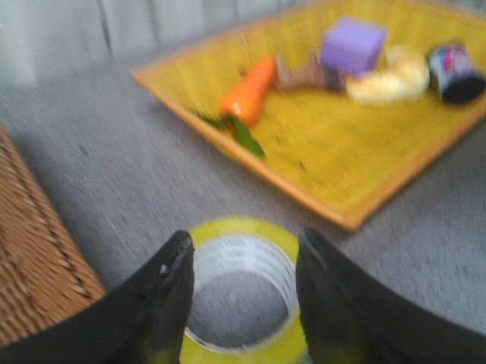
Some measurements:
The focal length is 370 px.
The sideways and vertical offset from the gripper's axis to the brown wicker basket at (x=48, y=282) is 13.2 centimeters left and 9.3 centimeters down.
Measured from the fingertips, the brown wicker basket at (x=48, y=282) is 20.1 centimeters away.
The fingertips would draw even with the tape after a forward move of 15.5 centimeters.
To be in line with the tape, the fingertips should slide 0.5 centimeters left.
